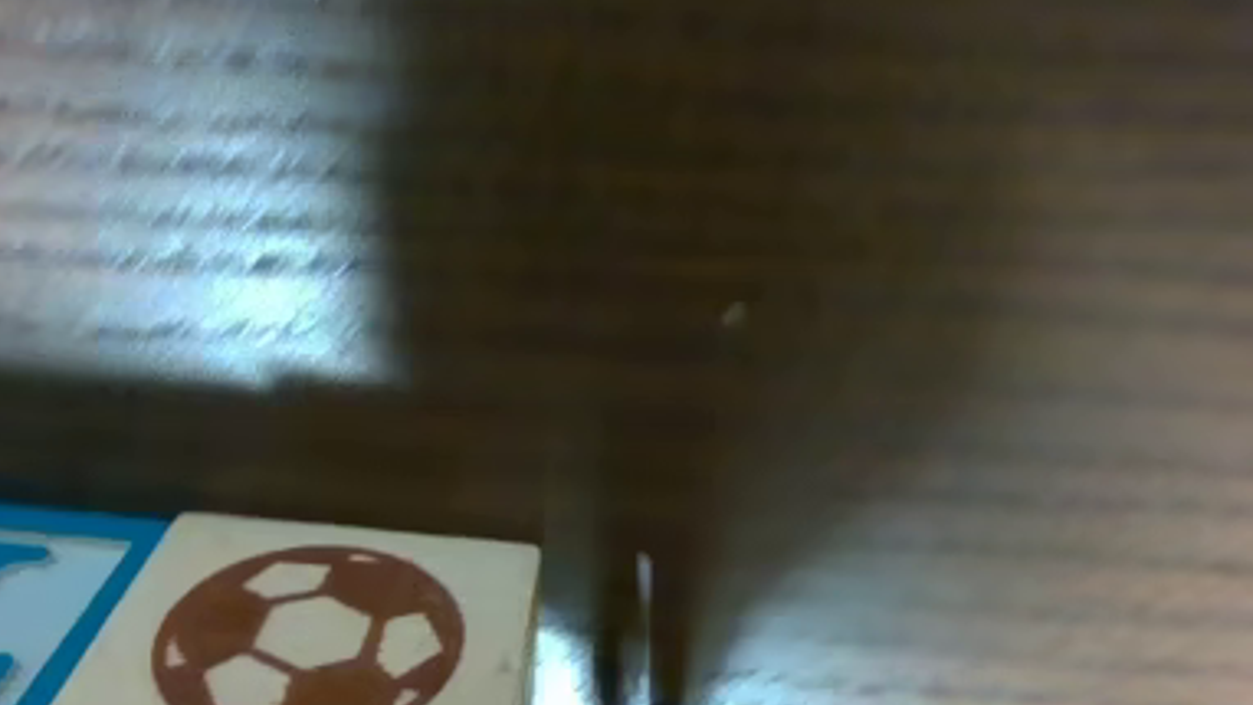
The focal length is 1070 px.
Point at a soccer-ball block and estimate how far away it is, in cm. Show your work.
Position in the image: (306, 650)
Edge pixels: (152, 649), (460, 649)
Size in the image = 460 - 152 = 308 px
True size ≈ 2.2 cm
Distance from the camera = focal length · true size / size in the image = 1070 · 2.2 / 308 = 7.6 cm
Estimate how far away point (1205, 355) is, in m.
0.079
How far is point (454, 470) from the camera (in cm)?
8.6
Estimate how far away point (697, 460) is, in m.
0.085
